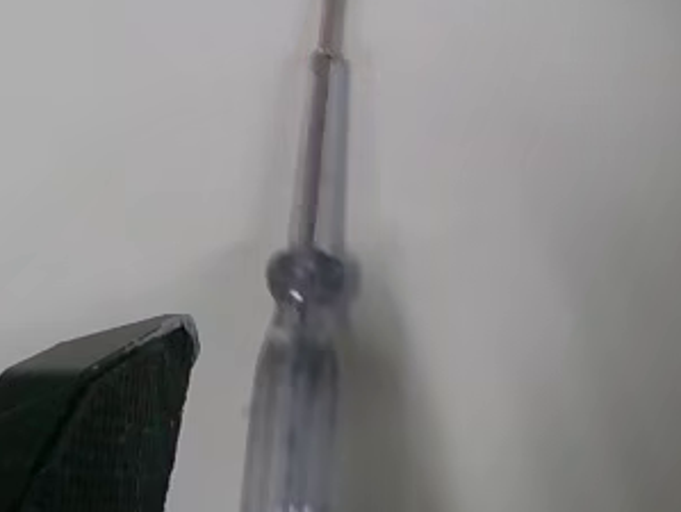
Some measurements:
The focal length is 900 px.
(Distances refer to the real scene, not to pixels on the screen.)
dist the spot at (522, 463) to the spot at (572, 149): 5.5 centimetres
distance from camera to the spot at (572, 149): 15.5 centimetres
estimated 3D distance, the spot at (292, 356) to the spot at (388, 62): 5.7 centimetres
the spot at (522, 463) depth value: 14.1 centimetres
